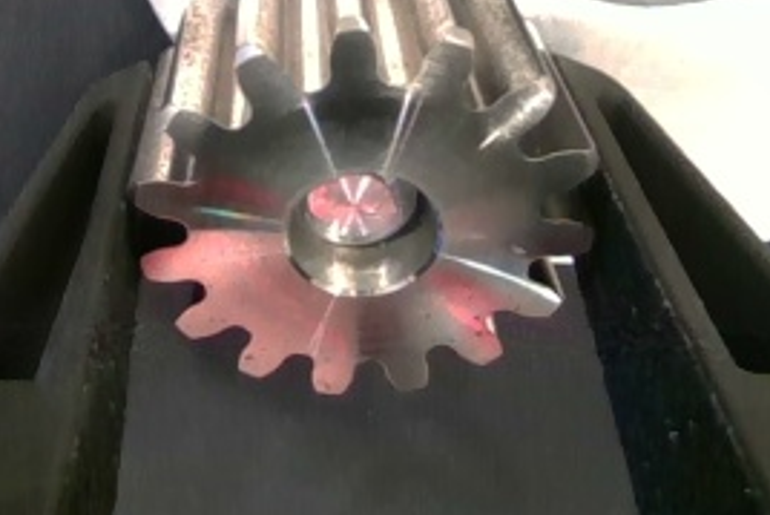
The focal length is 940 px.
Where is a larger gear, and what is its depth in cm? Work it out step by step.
Pixel: (366, 151)
Edges: (166, 280), (541, 49)
Size in the image = √((541 - 166)² + (280 - 49)²) = 440 px
Real size ≈ 4.7 cm
Distance from the camera = focal length · real size / size in the image = 940 · 4.7 / 440 = 10.0 cm
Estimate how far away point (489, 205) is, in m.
0.10
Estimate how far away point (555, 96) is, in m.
0.10
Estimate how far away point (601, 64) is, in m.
0.12
